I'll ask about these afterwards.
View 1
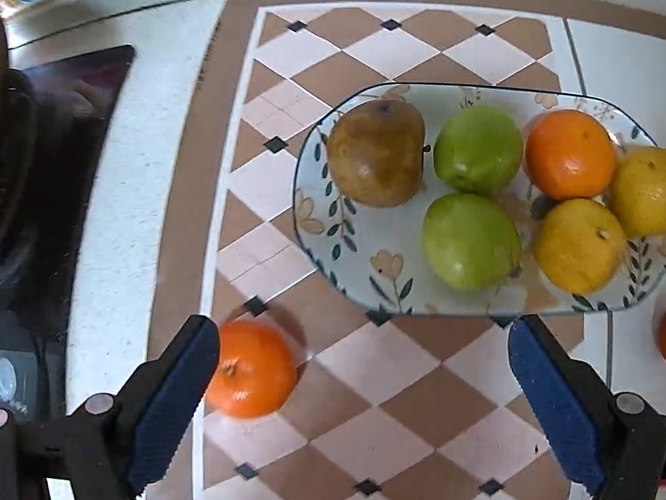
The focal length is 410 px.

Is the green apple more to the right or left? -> Right
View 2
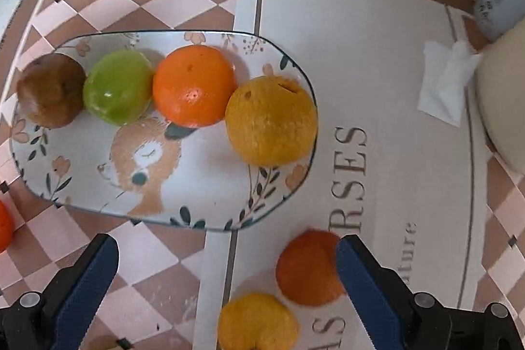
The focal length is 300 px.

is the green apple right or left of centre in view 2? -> Left
